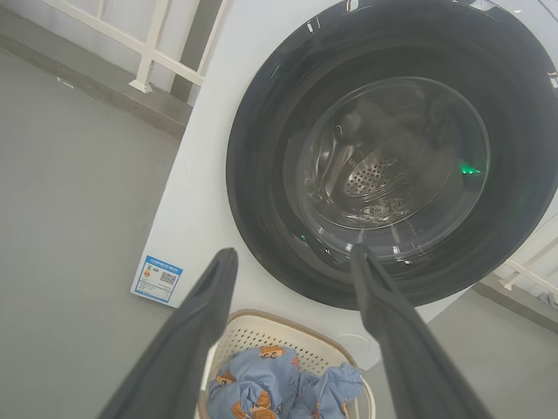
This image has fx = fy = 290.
Which is nearer to the camera, would you say: point (136, 348) or point (178, 65)?
point (136, 348)
Between point (432, 17) and point (136, 348), what's the distance?
around 64.8 cm
I want to know how far point (432, 17) is from the camera.
around 27.8 cm
How far does the camera sit from point (282, 326)?
around 54.7 cm
